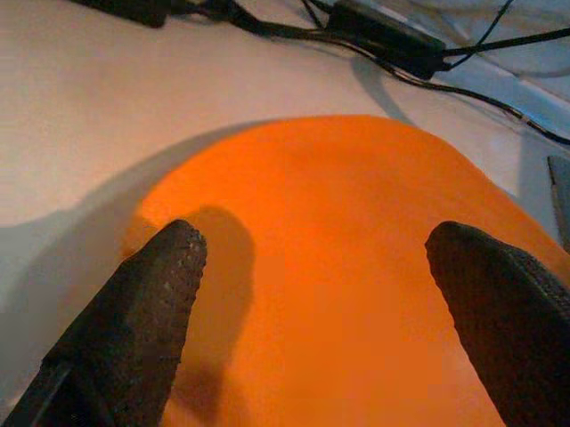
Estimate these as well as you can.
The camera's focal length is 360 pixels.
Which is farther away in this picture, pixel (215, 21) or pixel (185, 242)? pixel (215, 21)
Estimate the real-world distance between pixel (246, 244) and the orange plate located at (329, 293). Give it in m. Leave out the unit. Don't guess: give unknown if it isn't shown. 0.036
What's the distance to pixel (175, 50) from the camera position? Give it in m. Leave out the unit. 0.269
